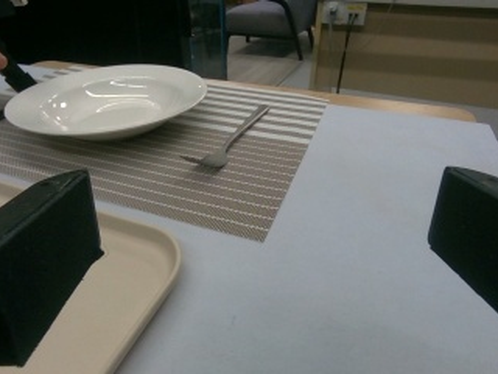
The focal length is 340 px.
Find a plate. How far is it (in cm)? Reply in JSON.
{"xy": [103, 97], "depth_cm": 43.3}
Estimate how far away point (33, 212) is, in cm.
6.2
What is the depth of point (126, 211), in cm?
26.3
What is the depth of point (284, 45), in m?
3.745
